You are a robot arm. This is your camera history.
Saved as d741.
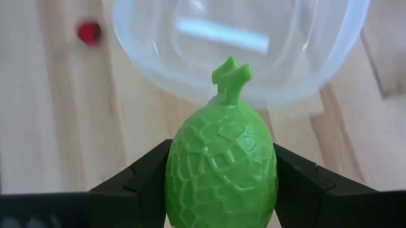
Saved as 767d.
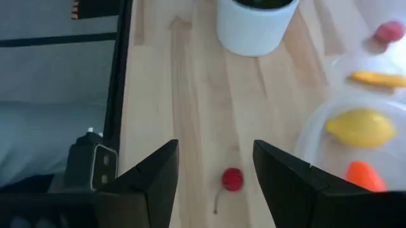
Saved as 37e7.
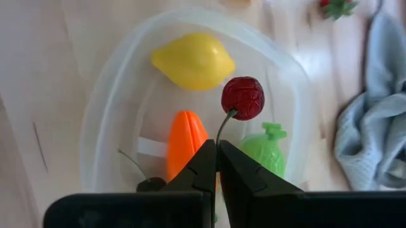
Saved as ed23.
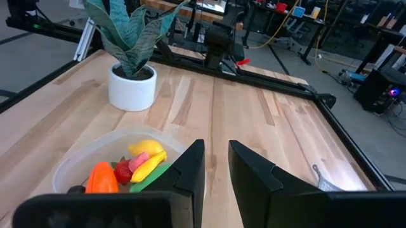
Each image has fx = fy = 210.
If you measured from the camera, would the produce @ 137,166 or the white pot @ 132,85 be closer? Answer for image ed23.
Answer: the produce
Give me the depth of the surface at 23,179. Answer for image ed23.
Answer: 27.7 cm
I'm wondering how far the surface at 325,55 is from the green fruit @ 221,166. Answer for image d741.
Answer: 12.6 cm
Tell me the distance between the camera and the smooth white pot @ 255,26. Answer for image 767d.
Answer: 24.6 cm
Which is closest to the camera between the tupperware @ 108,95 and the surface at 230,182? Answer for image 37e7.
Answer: the surface at 230,182
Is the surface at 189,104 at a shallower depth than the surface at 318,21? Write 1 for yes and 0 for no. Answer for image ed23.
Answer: 1
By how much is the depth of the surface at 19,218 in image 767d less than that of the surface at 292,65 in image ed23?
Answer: 374.0 cm
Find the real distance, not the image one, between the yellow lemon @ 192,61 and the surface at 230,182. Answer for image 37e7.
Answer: 9.0 cm
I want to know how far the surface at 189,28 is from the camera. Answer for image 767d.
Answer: 31.9 cm
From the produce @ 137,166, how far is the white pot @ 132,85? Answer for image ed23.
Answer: 18.5 cm
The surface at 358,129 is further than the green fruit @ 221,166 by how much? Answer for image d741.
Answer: 8.9 cm
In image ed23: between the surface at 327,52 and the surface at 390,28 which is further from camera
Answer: the surface at 327,52
